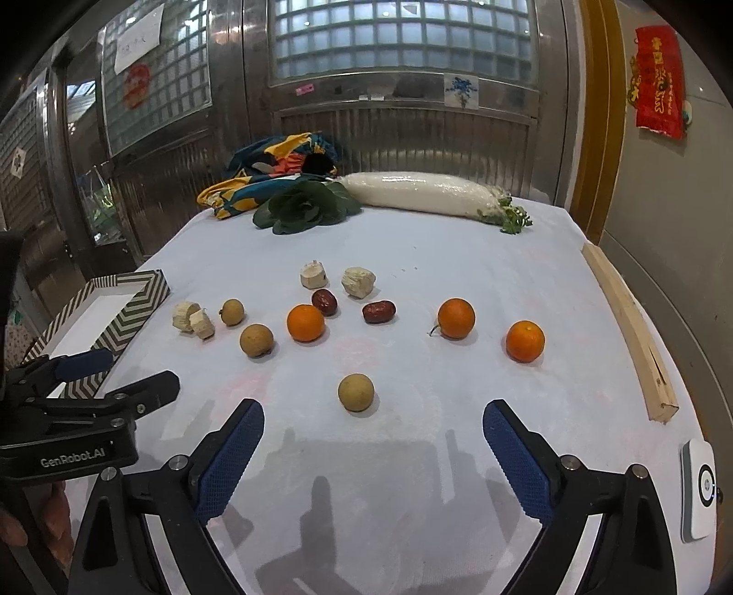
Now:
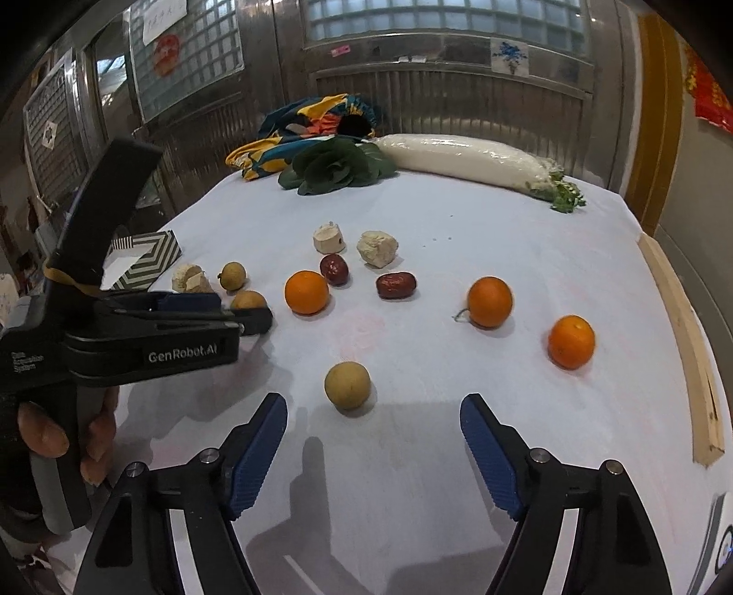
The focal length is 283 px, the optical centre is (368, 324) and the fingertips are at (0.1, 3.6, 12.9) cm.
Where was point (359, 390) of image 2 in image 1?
[367, 395]
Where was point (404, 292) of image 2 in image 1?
[386, 317]
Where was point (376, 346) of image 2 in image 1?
[370, 361]
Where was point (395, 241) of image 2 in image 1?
[373, 275]
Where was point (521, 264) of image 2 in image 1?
[478, 283]
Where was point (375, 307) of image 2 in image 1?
[364, 331]
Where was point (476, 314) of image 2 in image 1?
[446, 329]
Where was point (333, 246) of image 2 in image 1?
[318, 282]
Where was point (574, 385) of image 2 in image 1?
[531, 374]
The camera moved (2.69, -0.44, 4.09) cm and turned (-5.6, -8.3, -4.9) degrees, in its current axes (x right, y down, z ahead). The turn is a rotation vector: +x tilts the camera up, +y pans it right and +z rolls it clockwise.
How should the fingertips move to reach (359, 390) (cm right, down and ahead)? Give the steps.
Match in image 1: (367, 395)
Lens distortion: small
Without the rotation = (367, 395) rotated by (5.6, 8.3, 4.9) degrees = (403, 368)
Disparity in x = 403 - 359 = 44 px
Pixels from centre = 403 - 368 = 35 px
Depth = (focal length * move right - pixels from centre * move ahead) / disparity = (283 * 2.69 - 35 * 4.09) / 44 = (761.27 - 143.15) / 44 = 618.12 / 44 = 14.0 cm
Right of the camera = (x - centre x) * depth / focal length = (359 - 368) * 14.0 / 283 = -0.4 cm
Down from the camera = (y - centre y) * depth / focal length = (390 - 324) * 14.0 / 283 = 3.3 cm
Offset = (right, down, depth) - fingertips = (-0.4, 3.3, 14.0) - (0.1, 3.6, 12.9) = (-0.5, -0.3, 1.1) cm
Between the fingers? maybe
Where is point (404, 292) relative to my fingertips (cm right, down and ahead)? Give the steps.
Match in image 1: (386, 317)
Lens distortion: small
Without the rotation = (386, 317) rotated by (5.6, 8.3, 4.9) degrees = (430, 292)
Disparity in x = 430 - 404 = 26 px
Pixels from centre = 430 - 368 = 62 px
Depth = (focal length * move right - pixels from centre * move ahead) / disparity = (283 * 2.69 - 62 * 4.09) / 26 = (761.27 - 253.58) / 26 = 507.69 / 26 = 19.5 cm
Right of the camera = (x - centre x) * depth / focal length = (404 - 368) * 19.5 / 283 = 2.5 cm
Down from the camera = (y - centre y) * depth / focal length = (292 - 324) * 19.5 / 283 = -2.2 cm
Offset = (right, down, depth) - fingertips = (2.5, -2.2, 19.5) - (0.1, 3.6, 12.9) = (2.4, -5.8, 6.6) cm
Between the fingers? no
